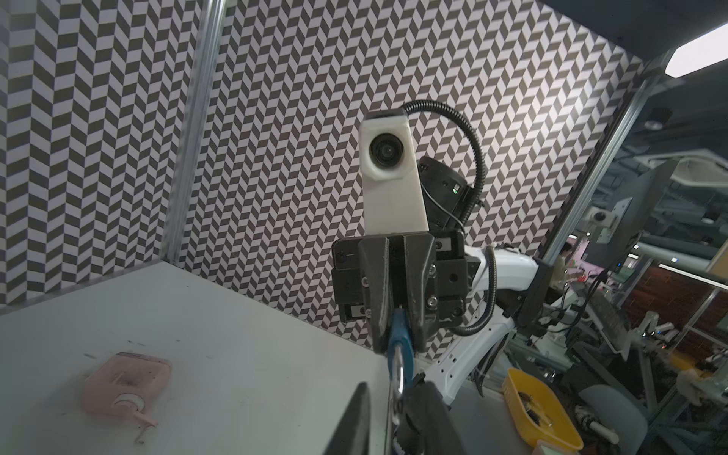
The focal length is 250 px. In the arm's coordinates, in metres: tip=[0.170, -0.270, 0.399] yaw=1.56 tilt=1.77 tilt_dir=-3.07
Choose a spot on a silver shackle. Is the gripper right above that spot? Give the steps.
Silver shackle: pixel (399, 380)
Going straight down, the gripper lands at: (391, 397)
Gap right in the picture ~ 0.001 m
Gap up in the picture ~ 0.003 m
Picture right, in the arm's axes = (cos(yaw), sin(yaw)) = (cos(1.56), sin(1.56)) = (0.011, 1.000)
Picture up, in the arm's axes = (-sin(yaw), cos(yaw)) = (-1.000, 0.011)
Move = gap right * picture right + gap up * picture up = 0.001 * (0.011, 1.000) + 0.003 * (-1.000, 0.011) = (-0.003, 0.001) m
Target = tip + move = (0.170, -0.270) + (-0.003, 0.001) = (0.167, -0.269) m
Distance to move = sqrt((-0.003)**2 + 0.001**2) = 0.003 m
Lined up (within 0.02 m)? 0.003 < 0.02, so yes
